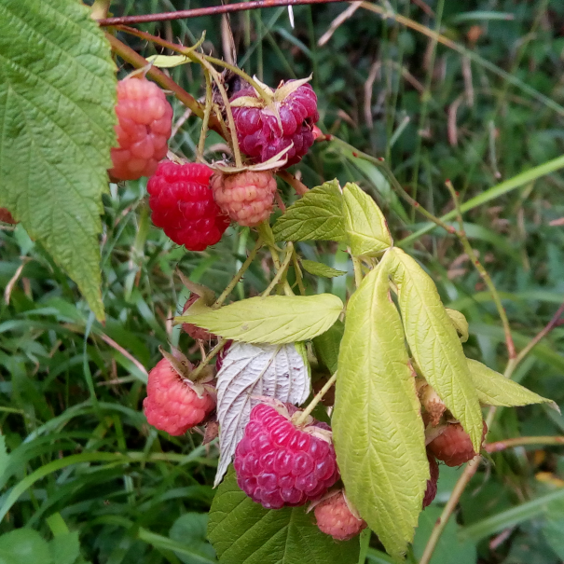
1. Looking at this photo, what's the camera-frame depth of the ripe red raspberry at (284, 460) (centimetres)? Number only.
12.3
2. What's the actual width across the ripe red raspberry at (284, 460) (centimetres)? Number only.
1.9
